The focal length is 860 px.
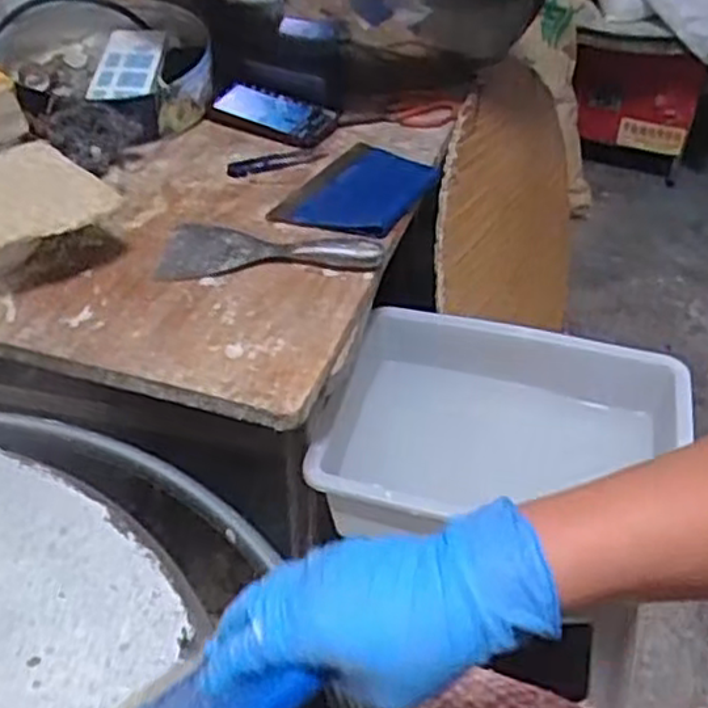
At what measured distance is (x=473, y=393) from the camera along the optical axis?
3.353 ft

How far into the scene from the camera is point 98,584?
0.547m

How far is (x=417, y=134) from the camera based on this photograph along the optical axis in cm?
106.7

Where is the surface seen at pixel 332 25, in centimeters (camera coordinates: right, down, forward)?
(-2.9, -43.8, 111.7)

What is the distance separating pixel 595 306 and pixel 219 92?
0.927 meters

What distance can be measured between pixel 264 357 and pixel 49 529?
0.772 ft

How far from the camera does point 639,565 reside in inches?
15.25

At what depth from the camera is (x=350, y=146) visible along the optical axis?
3.382ft

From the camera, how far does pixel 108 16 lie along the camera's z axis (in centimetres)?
115.2

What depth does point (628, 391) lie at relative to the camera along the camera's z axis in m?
0.958

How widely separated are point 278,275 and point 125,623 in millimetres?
391

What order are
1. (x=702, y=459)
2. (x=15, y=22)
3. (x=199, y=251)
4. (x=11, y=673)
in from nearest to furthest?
(x=702, y=459) → (x=11, y=673) → (x=199, y=251) → (x=15, y=22)

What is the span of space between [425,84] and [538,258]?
369 mm

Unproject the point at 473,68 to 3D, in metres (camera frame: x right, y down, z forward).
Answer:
(0.165, -0.393, 1.155)

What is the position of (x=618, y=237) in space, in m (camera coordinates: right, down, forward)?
(0.590, -0.260, 1.894)

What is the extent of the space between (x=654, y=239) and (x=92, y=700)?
1676 mm

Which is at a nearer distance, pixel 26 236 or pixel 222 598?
pixel 26 236

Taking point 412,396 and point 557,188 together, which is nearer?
point 412,396

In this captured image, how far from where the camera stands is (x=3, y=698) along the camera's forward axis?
19.35 inches

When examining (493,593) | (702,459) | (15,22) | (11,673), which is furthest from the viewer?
(15,22)

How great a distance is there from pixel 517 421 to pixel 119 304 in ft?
1.617

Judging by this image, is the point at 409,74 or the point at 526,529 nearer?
the point at 526,529

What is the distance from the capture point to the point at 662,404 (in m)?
0.943
